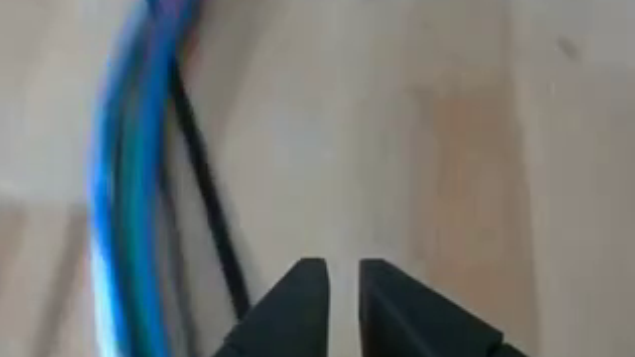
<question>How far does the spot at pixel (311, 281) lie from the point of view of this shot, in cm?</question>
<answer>9.4 cm from the camera.</answer>
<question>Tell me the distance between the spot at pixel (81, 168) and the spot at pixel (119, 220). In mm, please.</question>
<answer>Looks like 20 mm.</answer>
